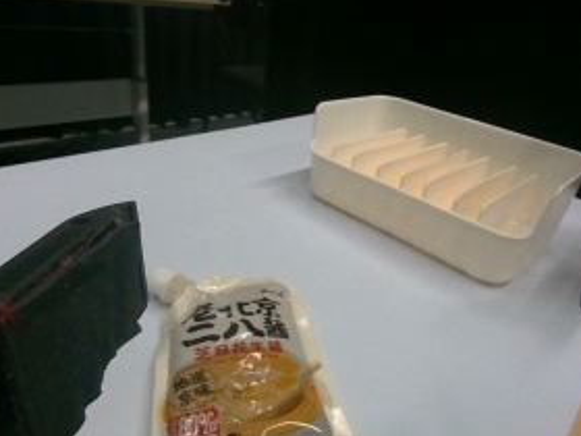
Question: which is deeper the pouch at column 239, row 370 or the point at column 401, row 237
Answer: the point at column 401, row 237

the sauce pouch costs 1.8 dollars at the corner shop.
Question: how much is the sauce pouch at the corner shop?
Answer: 1.8 dollars

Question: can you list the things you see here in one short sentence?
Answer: there's a pouch with a white cap, a dark green object, a cream tray with dividers and a white table.

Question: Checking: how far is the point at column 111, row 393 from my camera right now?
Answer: 23.6cm

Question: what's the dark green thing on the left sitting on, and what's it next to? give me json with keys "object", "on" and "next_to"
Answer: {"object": "dark green thing", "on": "white table", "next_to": "sauce pouch"}

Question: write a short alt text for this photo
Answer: a sauce pouch with chinese writing, a dark green object and a cream divided tray on a white tabletop.

